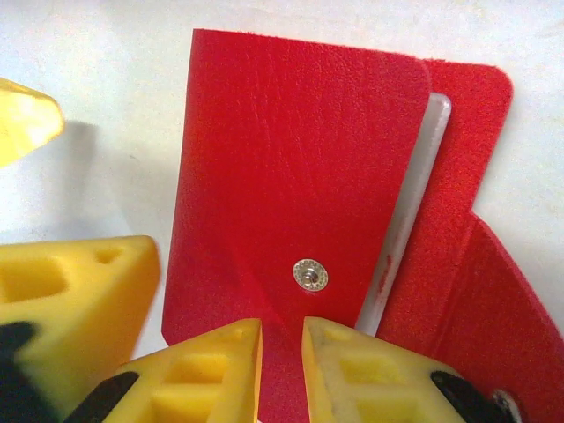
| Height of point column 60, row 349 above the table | 68 millimeters |
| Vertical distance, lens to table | 88 millimeters |
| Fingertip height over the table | 15 millimeters |
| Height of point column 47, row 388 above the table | 70 millimeters |
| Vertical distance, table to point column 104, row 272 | 55 millimeters |
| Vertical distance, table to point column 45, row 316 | 68 millimeters |
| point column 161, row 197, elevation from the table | 0 millimeters |
